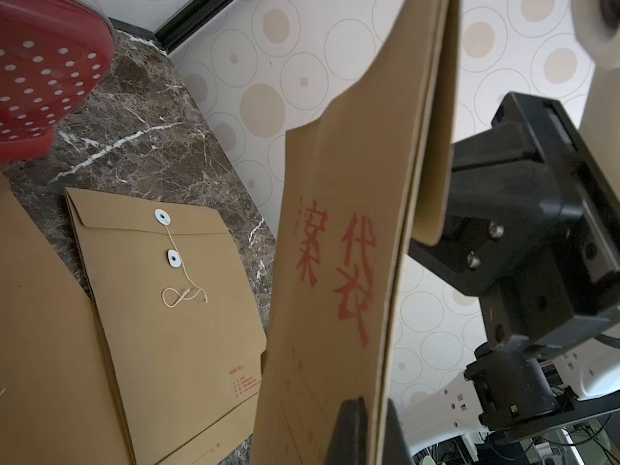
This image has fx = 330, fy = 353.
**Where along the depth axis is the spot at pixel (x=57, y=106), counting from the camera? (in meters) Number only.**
0.341

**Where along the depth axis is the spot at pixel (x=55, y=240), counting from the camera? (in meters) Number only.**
0.390

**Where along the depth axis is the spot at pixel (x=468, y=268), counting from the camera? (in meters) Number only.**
0.138

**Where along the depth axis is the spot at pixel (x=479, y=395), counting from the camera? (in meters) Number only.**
0.331

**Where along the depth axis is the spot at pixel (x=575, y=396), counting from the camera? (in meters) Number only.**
0.289

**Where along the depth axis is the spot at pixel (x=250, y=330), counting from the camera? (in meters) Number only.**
0.557

